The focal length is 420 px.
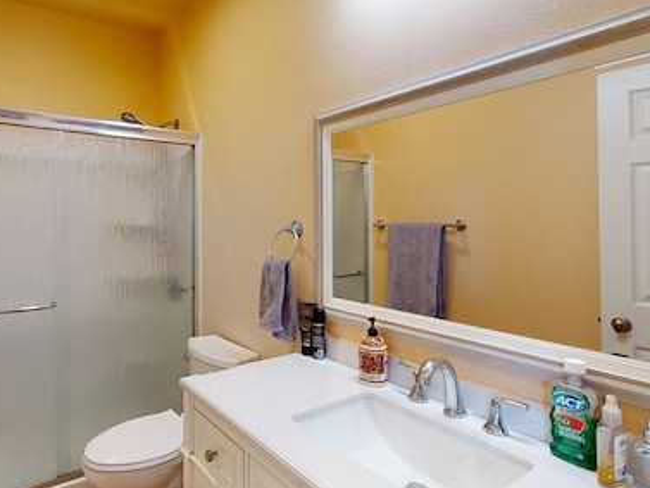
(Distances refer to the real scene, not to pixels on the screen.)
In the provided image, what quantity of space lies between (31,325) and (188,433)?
3.40 feet

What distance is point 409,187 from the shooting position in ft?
4.38

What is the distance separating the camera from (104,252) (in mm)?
1913

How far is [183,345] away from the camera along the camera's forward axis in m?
2.21

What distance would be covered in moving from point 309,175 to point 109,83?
1671 millimetres

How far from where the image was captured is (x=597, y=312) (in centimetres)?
102

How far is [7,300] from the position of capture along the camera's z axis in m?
1.62

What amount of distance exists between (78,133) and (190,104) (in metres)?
0.67

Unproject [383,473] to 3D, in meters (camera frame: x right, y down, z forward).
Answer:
(0.12, 0.54, 1.09)

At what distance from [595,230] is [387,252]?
1.74 ft

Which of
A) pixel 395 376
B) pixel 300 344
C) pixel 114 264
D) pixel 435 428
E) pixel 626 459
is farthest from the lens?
pixel 114 264

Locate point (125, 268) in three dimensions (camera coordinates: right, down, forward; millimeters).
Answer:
(-1015, 124, 1989)

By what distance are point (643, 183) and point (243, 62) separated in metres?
1.46

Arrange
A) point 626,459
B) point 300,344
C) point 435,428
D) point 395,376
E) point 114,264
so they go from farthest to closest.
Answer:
1. point 114,264
2. point 300,344
3. point 395,376
4. point 435,428
5. point 626,459

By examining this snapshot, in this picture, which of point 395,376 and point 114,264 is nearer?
point 395,376

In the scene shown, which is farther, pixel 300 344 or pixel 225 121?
pixel 225 121

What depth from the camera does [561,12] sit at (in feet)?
3.28

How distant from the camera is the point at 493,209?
46.5 inches

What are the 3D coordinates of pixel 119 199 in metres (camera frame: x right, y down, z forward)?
(-1.03, -0.22, 1.95)

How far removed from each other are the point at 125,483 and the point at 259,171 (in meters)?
1.28

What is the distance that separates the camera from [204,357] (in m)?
1.80

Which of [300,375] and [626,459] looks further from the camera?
[300,375]

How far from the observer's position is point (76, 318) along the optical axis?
1.83 meters
